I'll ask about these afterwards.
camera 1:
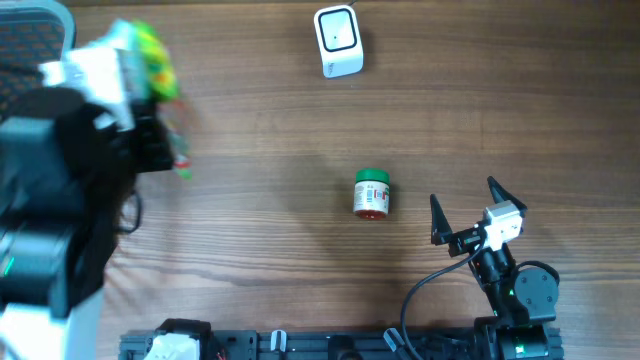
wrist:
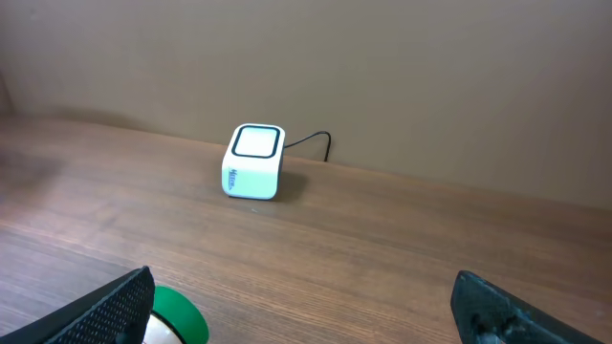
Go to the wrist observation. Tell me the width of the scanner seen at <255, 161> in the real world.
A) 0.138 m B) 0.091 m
B) 0.091 m

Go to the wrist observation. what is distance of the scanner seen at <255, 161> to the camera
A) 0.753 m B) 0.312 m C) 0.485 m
C) 0.485 m

